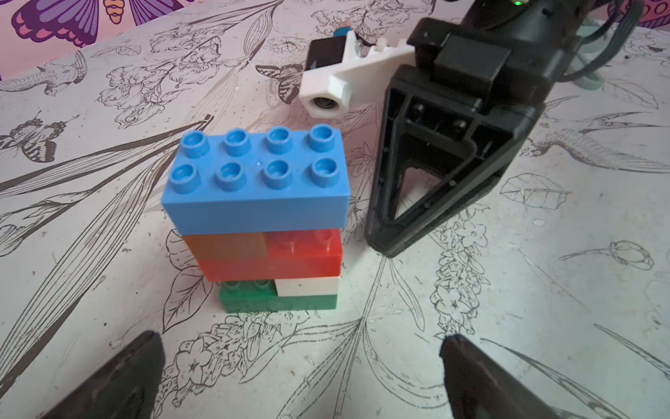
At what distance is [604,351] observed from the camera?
6.70 inches

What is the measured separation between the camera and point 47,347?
147mm

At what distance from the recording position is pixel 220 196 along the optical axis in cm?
9.0

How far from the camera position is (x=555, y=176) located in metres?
0.24

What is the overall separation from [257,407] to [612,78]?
0.45m

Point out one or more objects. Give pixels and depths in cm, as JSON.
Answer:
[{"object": "green brick", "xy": [262, 301], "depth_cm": 15.5}, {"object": "blue brick", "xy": [257, 183], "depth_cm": 9.3}, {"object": "white brick", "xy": [306, 285], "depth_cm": 14.3}]

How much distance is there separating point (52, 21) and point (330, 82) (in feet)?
1.41

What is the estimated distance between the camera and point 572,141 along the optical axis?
27.1 centimetres

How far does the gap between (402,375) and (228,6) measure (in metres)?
0.54

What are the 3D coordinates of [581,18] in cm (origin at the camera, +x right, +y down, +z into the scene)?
(12.3, -9.1, 15.4)

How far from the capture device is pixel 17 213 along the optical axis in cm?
19.4

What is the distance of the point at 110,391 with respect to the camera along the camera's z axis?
0.07 meters

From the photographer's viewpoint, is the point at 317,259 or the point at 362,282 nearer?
the point at 317,259

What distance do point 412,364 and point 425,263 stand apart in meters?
0.06

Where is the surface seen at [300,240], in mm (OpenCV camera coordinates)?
(-14, 11, 114)

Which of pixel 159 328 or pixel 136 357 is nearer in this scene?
pixel 136 357

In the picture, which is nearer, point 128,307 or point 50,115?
point 128,307

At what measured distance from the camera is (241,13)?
433 mm
